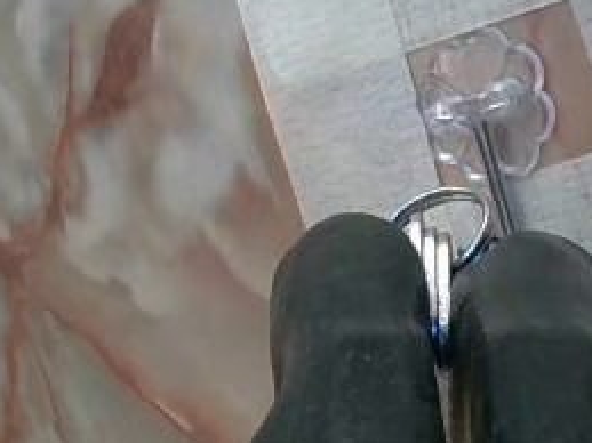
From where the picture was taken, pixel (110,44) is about 207 millimeters away.
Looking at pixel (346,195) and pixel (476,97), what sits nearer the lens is pixel (476,97).
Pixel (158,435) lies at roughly 237 millimeters from the camera.
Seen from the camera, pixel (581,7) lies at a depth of 125 millimeters.
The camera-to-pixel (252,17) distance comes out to 172 millimeters.
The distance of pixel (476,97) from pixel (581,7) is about 22 millimeters.
